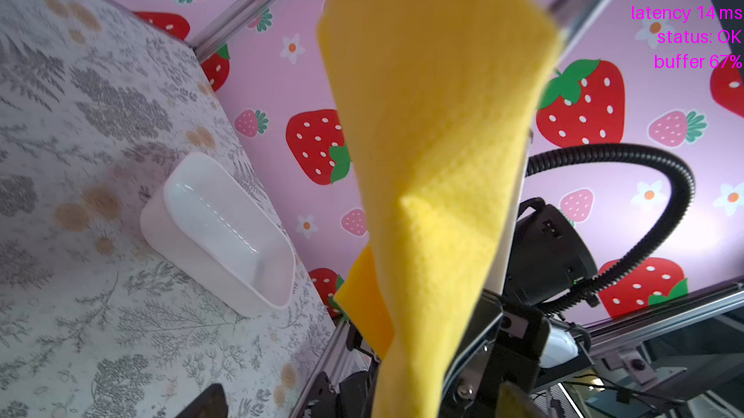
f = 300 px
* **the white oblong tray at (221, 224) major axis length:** 24 centimetres
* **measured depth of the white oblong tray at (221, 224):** 52 centimetres
